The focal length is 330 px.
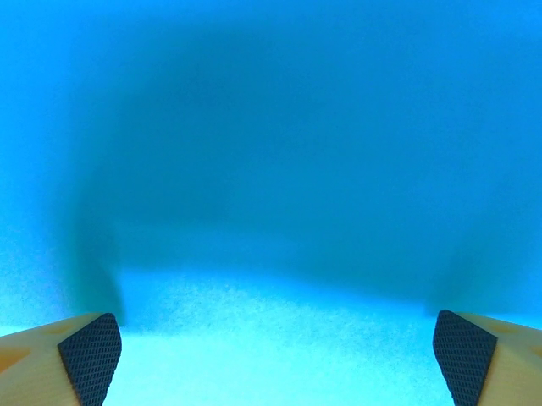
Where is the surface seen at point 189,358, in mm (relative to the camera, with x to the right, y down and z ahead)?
(-26, 48, 103)

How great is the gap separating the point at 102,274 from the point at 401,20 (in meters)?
0.10

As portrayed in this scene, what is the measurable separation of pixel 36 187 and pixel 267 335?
3.02 inches

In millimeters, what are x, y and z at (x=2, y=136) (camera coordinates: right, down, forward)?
(-68, -18, 83)

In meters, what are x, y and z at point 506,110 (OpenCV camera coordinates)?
(0.059, -0.024, 0.083)

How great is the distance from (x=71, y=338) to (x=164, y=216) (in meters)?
0.04

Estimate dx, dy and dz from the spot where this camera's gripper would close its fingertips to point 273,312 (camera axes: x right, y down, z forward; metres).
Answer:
(-0.001, -0.003, 0.006)

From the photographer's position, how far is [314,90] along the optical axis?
0.08 metres

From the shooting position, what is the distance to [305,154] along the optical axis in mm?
85

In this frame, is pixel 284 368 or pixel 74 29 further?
pixel 284 368

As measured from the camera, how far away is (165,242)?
3.61 inches

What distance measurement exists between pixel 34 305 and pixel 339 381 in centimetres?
9.7

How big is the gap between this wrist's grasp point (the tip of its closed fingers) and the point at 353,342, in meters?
0.03

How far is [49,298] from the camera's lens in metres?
0.10

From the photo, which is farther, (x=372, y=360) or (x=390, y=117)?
(x=372, y=360)

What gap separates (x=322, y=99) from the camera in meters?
0.08

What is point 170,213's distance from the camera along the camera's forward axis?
0.09m

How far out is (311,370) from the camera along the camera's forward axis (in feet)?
0.35

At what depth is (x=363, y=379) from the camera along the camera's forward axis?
10.7 cm

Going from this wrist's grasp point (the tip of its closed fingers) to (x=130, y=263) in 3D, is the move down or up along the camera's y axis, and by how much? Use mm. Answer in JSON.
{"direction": "up", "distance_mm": 18}

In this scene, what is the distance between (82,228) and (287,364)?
7.3cm

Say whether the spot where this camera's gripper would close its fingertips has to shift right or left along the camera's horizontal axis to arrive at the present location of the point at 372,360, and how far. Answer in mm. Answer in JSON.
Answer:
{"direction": "right", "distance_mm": 30}

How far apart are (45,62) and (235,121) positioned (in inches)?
1.84

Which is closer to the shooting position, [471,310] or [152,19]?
[152,19]

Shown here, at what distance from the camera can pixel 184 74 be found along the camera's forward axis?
79 millimetres
